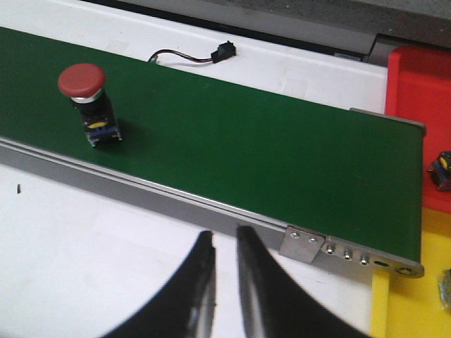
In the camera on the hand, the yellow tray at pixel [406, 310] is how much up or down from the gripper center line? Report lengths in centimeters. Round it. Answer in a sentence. In tool coordinates, the vertical delta from the gripper's pointing axis to the yellow tray at pixel [406, 310] is 17 centimetres down.
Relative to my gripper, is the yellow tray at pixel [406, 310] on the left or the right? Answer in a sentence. In this image, the yellow tray at pixel [406, 310] sits on the gripper's right.
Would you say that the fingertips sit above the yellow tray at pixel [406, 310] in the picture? Yes.
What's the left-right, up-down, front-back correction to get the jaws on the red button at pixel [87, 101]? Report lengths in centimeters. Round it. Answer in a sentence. The end effector reaches the red button at pixel [87, 101] with its fingertips after moving 12 centimetres left, 2 centimetres up and 19 centimetres forward.
